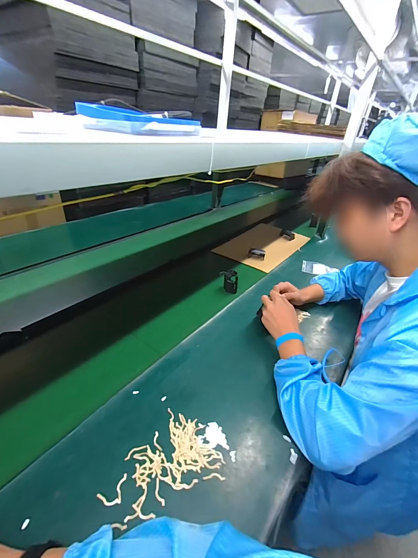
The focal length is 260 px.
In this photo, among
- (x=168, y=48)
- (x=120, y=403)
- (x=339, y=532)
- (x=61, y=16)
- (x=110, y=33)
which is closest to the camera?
(x=120, y=403)

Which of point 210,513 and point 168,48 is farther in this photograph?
point 168,48

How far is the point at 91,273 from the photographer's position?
1.049 m

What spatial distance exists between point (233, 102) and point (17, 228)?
163.0cm

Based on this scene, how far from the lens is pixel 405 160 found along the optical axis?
454mm

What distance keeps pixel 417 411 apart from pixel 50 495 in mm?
574

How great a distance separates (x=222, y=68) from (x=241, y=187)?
110.5cm

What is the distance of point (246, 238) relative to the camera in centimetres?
127.3

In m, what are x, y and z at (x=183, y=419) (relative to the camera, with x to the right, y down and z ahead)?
(-0.048, 0.271, 0.503)

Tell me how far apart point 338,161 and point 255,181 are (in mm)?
2068

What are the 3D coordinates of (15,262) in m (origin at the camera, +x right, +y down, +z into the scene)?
(-0.874, -0.075, 1.180)

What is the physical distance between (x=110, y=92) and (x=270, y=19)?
136.4cm

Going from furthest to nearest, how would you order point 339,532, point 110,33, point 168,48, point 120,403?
point 168,48 → point 110,33 → point 339,532 → point 120,403

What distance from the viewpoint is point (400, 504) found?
609mm

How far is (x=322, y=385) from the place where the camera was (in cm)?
49.9

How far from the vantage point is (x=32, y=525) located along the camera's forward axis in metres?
0.359

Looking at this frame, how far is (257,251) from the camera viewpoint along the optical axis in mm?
1115

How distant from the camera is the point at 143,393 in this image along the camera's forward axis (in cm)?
53.4

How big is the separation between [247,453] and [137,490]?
18.9 cm

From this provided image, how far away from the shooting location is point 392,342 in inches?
17.23

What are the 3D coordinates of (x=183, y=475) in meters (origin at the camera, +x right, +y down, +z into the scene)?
(-0.042, 0.321, 0.427)

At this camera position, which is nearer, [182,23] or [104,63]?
[104,63]

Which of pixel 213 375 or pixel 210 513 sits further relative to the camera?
pixel 213 375
